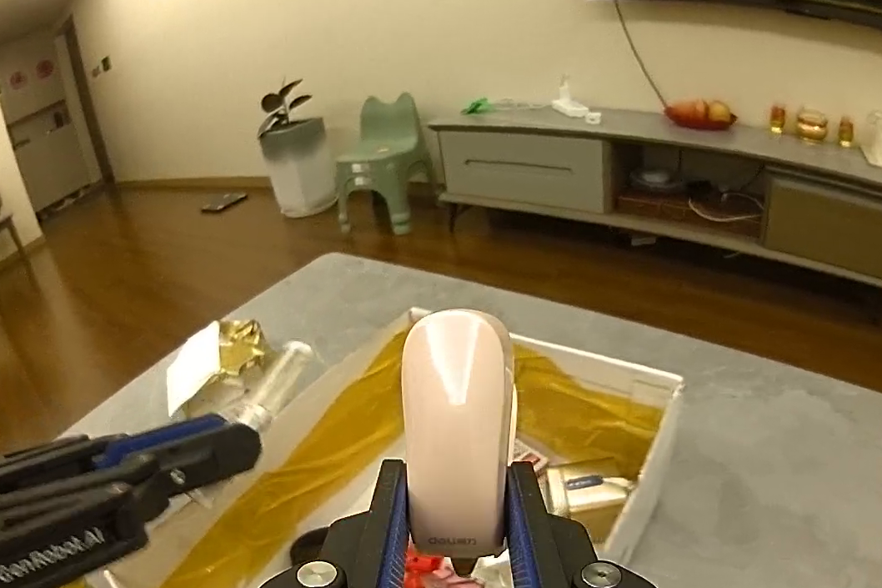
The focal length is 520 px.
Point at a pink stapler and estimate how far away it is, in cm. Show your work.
Position in the image: (454, 407)
Opposite edges: (405, 444), (514, 437)
Size in pixels = √((514 − 405)² + (444 − 437)²) = 109 px
True size ≈ 2.4 cm
Distance from the camera = focal length × true size ÷ size in pixels = 520 × 2.4 ÷ 109 = 11.4 cm
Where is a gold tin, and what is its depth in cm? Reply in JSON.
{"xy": [581, 487], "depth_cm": 33.3}
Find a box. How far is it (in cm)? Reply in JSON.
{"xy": [658, 449], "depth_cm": 27.1}
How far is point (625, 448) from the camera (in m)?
0.338
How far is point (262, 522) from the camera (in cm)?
32.6
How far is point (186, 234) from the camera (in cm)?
252.4
